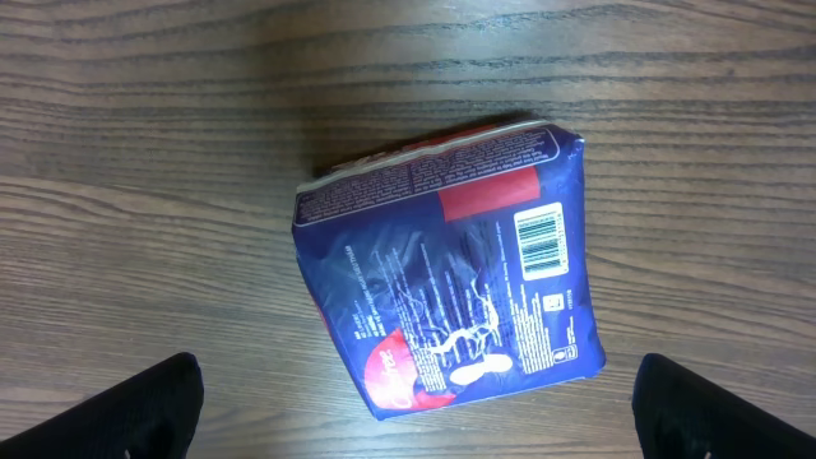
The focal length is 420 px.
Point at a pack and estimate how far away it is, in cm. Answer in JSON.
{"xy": [437, 227], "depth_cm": 16.0}
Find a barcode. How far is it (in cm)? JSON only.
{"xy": [539, 222], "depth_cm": 16.0}
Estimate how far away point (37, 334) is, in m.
0.260
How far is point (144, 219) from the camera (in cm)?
22.2
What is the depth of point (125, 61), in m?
0.185
